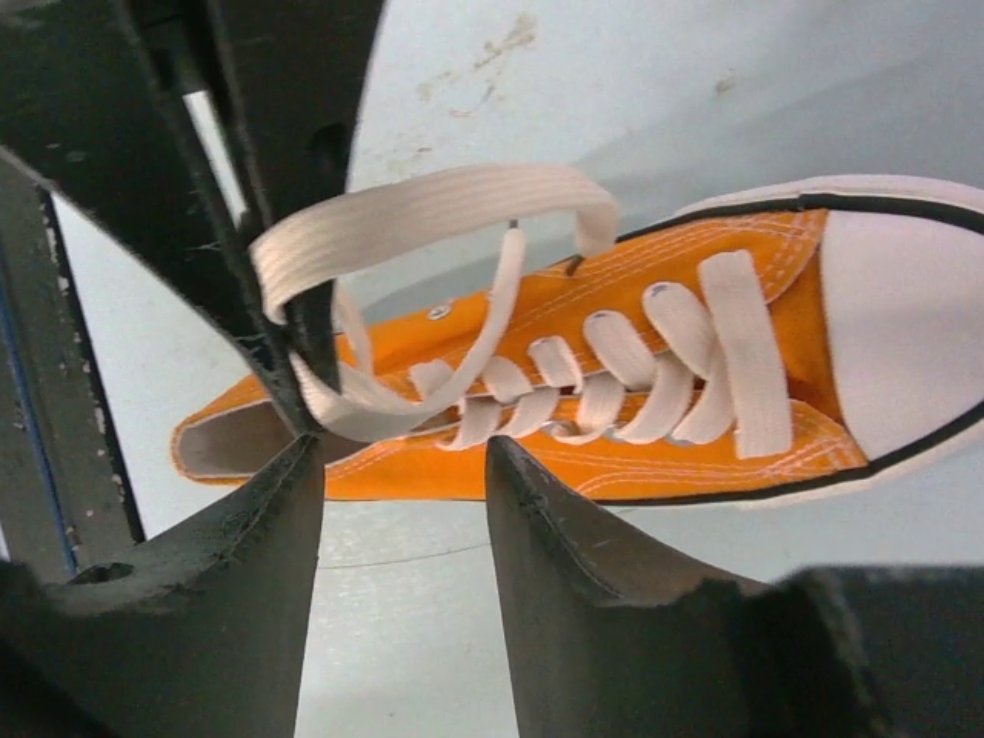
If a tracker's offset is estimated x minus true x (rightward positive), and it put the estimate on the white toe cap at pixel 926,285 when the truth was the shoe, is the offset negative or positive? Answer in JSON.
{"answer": "positive"}
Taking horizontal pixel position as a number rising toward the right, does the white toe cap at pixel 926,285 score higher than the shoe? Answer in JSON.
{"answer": "yes"}
